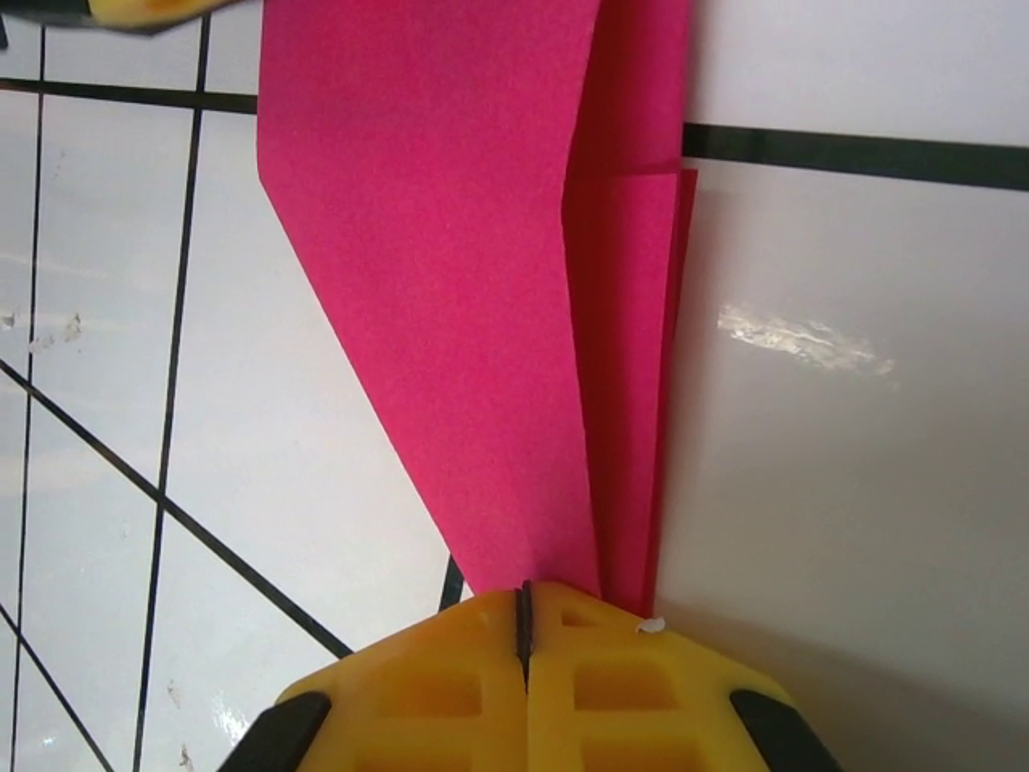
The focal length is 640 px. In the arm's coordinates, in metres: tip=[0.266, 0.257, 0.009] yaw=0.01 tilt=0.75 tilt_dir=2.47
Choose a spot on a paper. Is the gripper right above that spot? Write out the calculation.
Paper: pixel (467, 290)
Spot straight below the gripper: (540, 620)
Error right in the image ≈ -0.007 m
Error up in the image ≈ 0.050 m
Image right, in the arm's axes = (cos(yaw), sin(yaw)) = (cos(0.01), sin(0.01)) = (1.000, 0.010)
Image up, in the arm's axes = (-sin(yaw), cos(yaw)) = (-0.010, 1.000)
Move = error right × image right + error up × image up = -0.007 × (1.000, 0.010) + 0.050 × (-0.010, 1.000) = (-0.007, 0.050) m
New position = tip + move = (0.266, 0.257) + (-0.007, 0.050) = (0.259, 0.307) m
Length of the move = √((-0.007)² + 0.050²) = 0.050 m
Lined up (within 0.02 m)? 0.050 ≥ 0.02, so no
